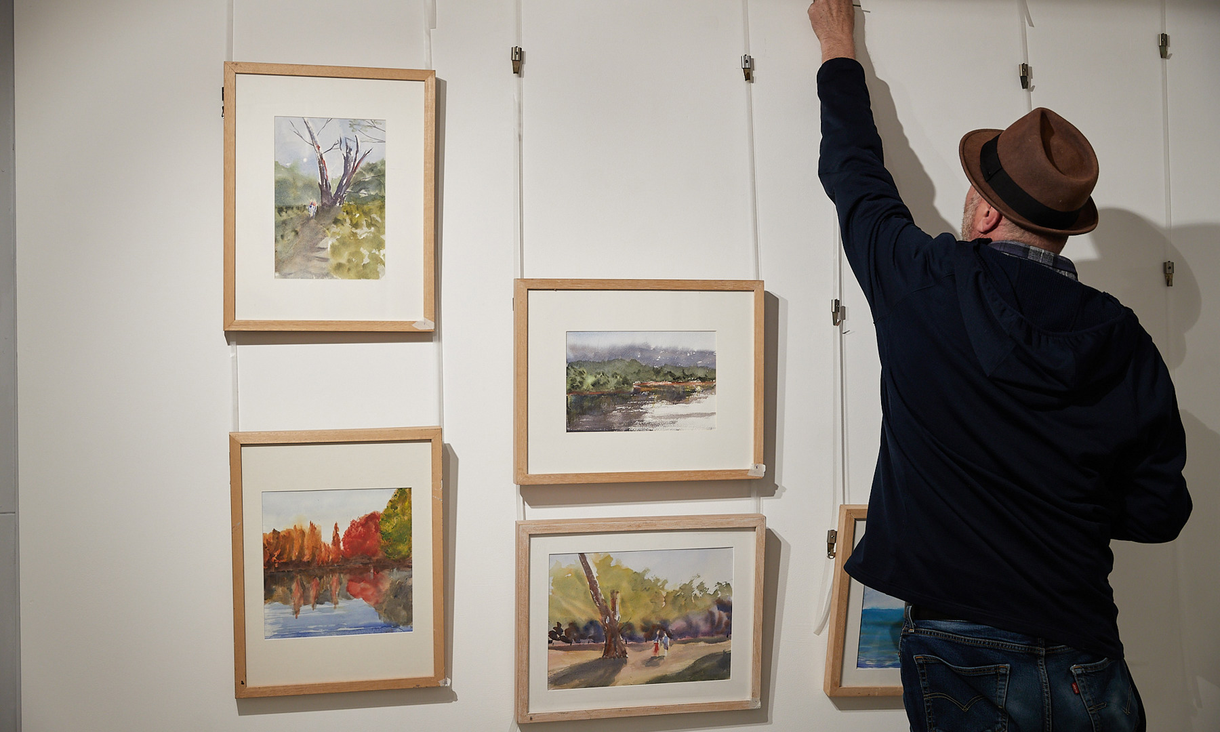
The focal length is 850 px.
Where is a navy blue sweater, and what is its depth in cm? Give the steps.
Location: (998, 415)
Opposite edges: (837, 59), (1105, 654)
Size in pixels = sqrt((1105 - 837)^2 + (654 - 59)^2) = 653 px
True size ≈ 113.6 cm
Distance from the camera = focal length * true size / size in pixels = 850 * 113.6 / 653 = 147.9 cm
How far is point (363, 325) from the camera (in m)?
1.739
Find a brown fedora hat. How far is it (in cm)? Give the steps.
Location: (1035, 172)
Opposite edges: (966, 133), (1096, 207)
Size in pixels = sqrt((1096 - 966)^2 + (207 - 133)^2) = 150 px
True size ≈ 26.4 cm
Distance from the camera = focal length * true size / size in pixels = 850 * 26.4 / 150 = 149.6 cm
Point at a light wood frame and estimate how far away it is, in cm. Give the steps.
Location: (426, 202)
Opposite edges: (329, 66), (333, 329)
Size in pixels = sqrt((333 - 329)^2 + (329 - 66)^2) = 263 px
True size ≈ 53.9 cm
Distance from the camera = focal length * true size / size in pixels = 850 * 53.9 / 263 = 174.2 cm
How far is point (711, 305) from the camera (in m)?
1.821
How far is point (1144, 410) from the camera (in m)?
1.463
